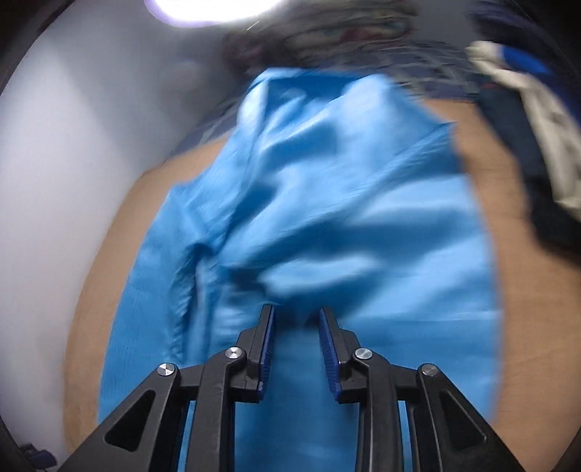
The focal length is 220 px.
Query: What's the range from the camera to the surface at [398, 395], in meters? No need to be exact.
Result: 0.06 m or so.
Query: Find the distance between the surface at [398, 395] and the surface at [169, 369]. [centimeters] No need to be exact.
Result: My estimate is 9 cm.
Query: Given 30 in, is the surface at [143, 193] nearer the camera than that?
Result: yes
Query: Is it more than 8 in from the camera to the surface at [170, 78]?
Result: yes
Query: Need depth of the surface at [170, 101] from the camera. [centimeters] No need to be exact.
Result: I'd say 47 cm.
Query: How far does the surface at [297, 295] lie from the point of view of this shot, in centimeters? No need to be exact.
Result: Close to 13 cm.
